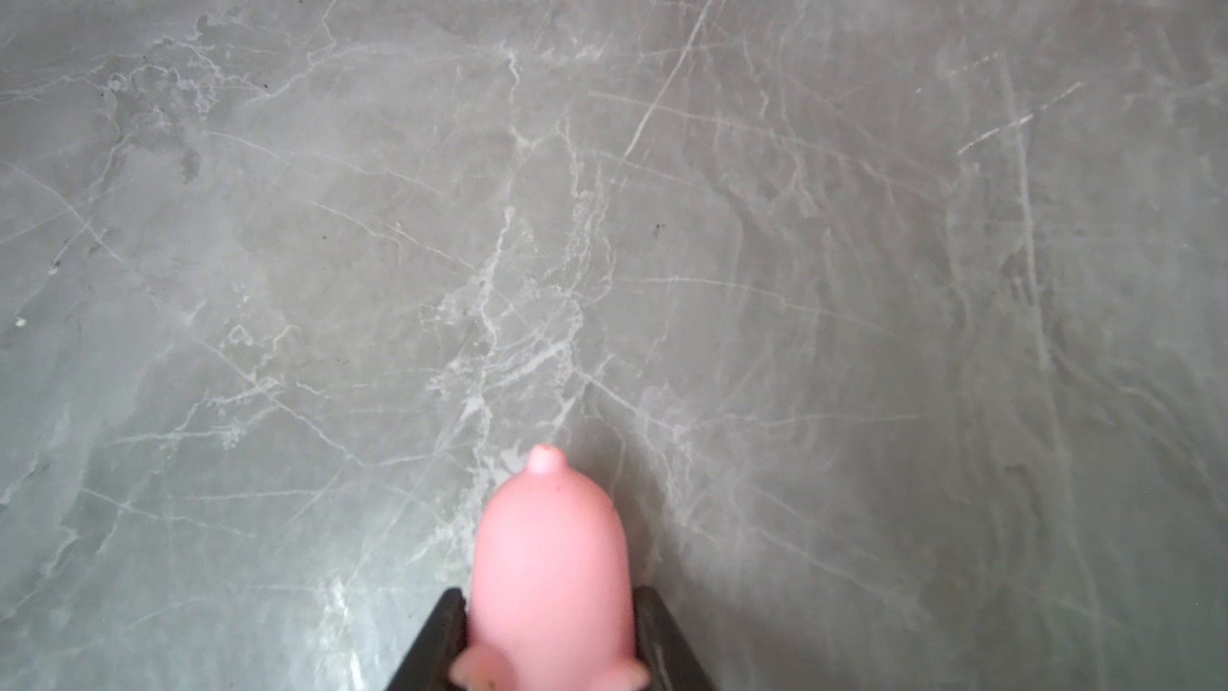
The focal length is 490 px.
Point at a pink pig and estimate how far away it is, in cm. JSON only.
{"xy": [549, 668], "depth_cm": 7.6}
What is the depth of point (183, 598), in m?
0.112
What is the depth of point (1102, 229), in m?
0.117
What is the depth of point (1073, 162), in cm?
12.4
